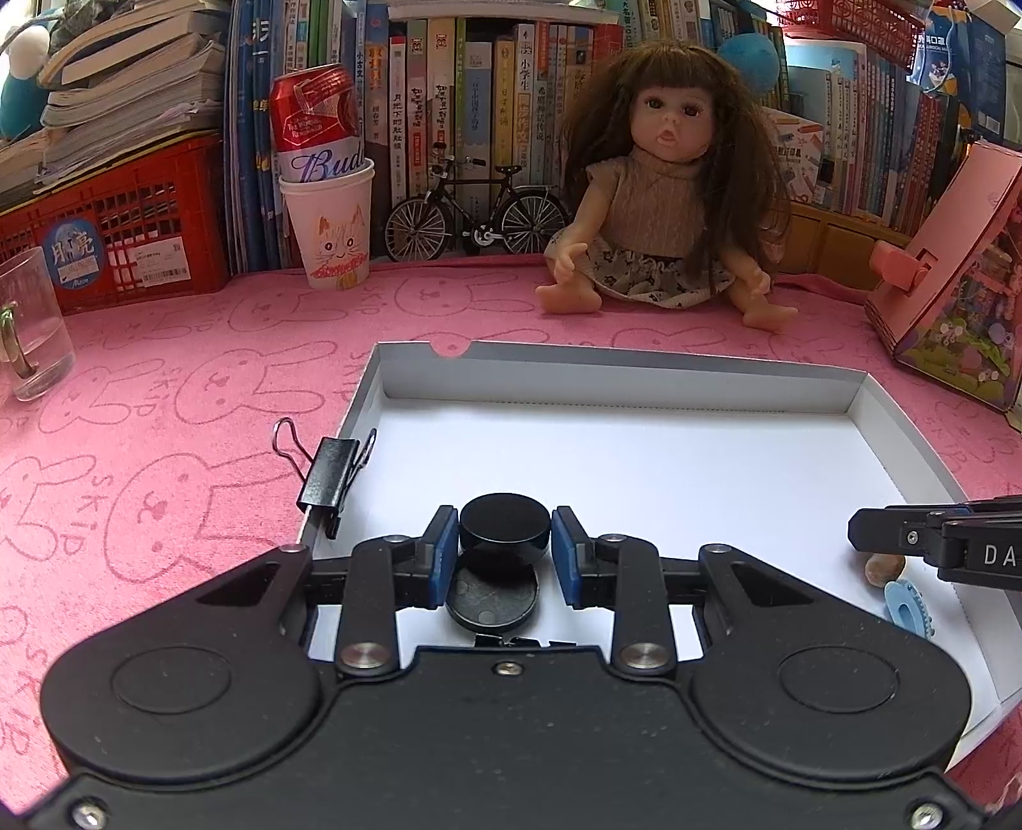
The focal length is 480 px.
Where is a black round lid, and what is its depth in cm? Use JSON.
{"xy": [505, 528], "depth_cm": 15.7}
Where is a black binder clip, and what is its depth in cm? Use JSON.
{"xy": [335, 465], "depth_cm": 15.9}
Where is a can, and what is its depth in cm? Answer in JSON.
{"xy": [313, 108], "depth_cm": 26.7}
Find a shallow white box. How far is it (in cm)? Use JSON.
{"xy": [683, 453], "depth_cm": 22.5}
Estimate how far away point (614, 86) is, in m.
0.30
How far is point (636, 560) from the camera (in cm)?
9.3
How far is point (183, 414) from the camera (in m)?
0.23
